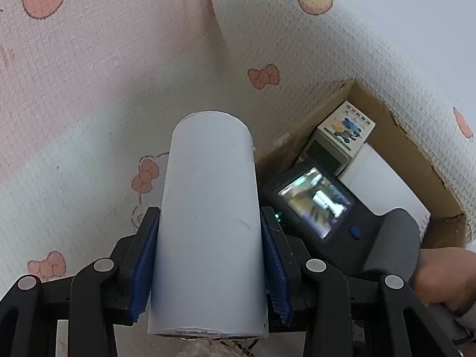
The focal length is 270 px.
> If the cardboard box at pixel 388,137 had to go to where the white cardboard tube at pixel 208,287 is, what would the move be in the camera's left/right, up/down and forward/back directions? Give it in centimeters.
21.4 centimeters left, then 5.7 centimeters down, then 19.7 centimeters back
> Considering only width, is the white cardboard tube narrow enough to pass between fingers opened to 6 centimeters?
Yes
